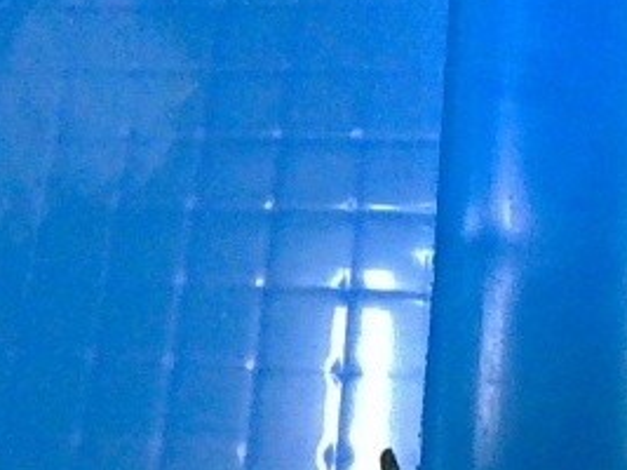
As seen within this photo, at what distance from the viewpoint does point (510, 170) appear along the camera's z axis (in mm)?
74

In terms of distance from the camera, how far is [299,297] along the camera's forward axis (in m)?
0.240

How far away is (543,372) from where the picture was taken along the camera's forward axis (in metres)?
0.069

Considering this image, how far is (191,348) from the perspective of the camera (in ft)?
0.785

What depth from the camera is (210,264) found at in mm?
247

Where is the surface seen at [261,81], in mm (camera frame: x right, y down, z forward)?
(-14, -42, 264)

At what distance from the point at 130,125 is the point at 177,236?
0.120 ft

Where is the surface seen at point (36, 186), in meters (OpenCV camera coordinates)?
(-0.076, -0.013, 0.262)

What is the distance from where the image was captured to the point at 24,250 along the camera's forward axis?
0.255 m

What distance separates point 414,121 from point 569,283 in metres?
0.188

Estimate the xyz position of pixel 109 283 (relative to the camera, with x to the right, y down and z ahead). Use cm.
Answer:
(-5.4, 1.3, 24.9)

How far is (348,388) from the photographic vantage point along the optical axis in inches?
9.03

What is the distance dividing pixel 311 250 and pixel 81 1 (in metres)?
0.105

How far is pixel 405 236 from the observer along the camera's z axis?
24.4cm

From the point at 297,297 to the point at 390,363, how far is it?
0.098 ft

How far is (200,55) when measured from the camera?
269 mm
